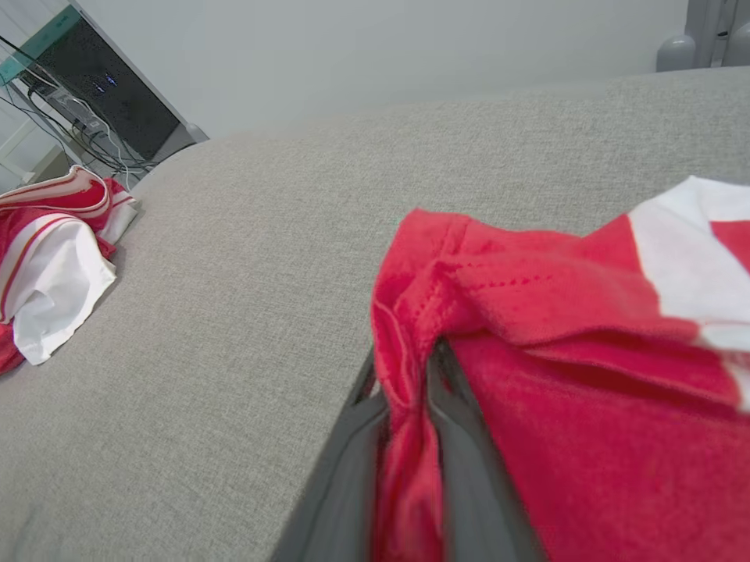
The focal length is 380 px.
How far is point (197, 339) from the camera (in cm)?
24.6
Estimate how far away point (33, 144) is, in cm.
184.3
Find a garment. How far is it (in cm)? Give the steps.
Location: (21, 268)
Edge pixels: (7, 193), (65, 340)
Apparent span = sqrt((65 - 7)^2 + (340 - 193)^2) = 158 px
Actual span: about 13.4 cm
Depth = focal length * actual span / apparent span = 380 * 13.4 / 158 = 32.2 cm
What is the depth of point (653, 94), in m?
0.224
